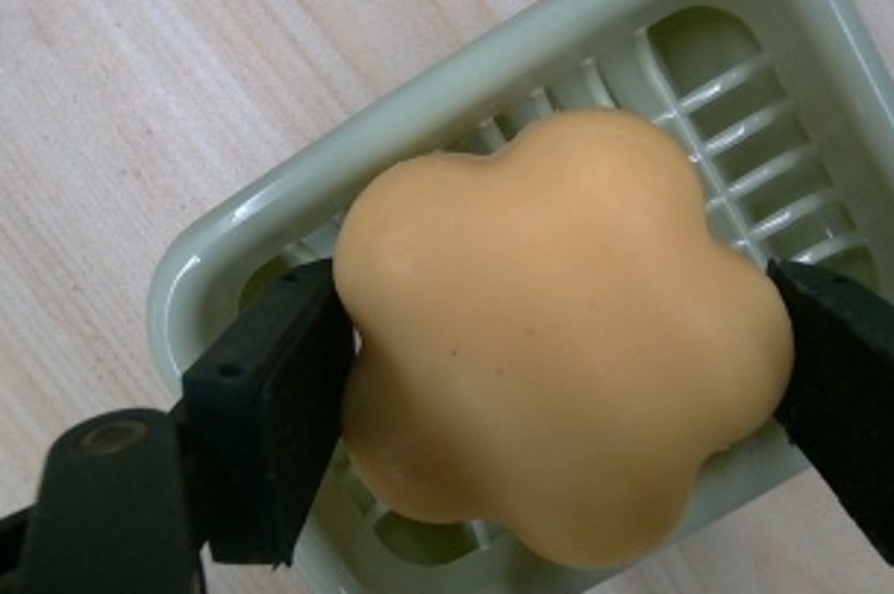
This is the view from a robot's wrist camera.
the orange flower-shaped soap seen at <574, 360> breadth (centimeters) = 5.9
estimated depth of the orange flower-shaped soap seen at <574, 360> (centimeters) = 7.5
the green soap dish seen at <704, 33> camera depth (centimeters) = 11.2
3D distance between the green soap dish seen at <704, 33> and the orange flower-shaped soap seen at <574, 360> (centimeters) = 6.9
